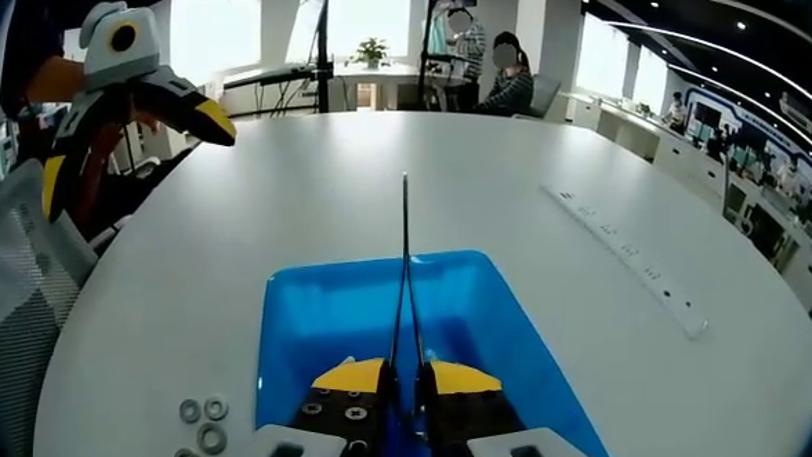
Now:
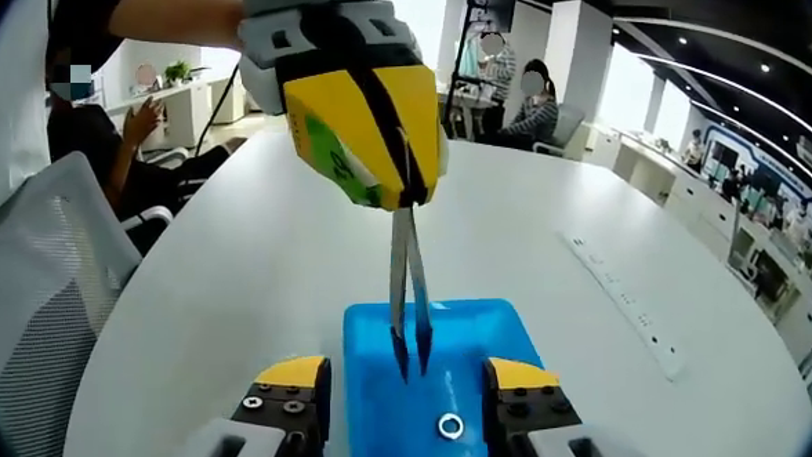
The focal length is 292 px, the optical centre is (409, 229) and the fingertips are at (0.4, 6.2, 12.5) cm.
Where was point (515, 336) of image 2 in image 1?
[496, 293]
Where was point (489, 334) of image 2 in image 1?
[466, 292]
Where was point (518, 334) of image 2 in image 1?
[500, 291]
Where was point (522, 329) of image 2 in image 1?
[504, 285]
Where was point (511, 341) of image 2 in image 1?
[492, 300]
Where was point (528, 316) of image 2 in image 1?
[510, 270]
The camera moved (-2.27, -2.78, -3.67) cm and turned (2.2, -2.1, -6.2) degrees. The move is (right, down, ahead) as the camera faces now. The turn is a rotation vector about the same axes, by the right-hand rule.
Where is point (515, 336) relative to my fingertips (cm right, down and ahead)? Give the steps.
Match in image 1: (496, 293)
Lens distortion: too large to triangulate
Depth ≈ 18.8 cm
Right of the camera ≈ 7.5 cm
Down from the camera ≈ 7.6 cm
Offset = (right, down, depth) - fingertips = (7.5, 7.6, 18.8) - (0.4, 6.2, 12.5) = (7.1, 1.4, 6.3) cm
Would the fingertips close on that exact spot? no
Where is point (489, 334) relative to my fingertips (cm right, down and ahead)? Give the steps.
Match in image 1: (466, 292)
Lens distortion: too large to triangulate
Depth ≈ 21.3 cm
Right of the camera ≈ 6.3 cm
Down from the camera ≈ 8.3 cm
Offset = (right, down, depth) - fingertips = (6.3, 8.3, 21.3) - (0.4, 6.2, 12.5) = (5.9, 2.1, 8.8) cm
Would the fingertips close on that exact spot? no
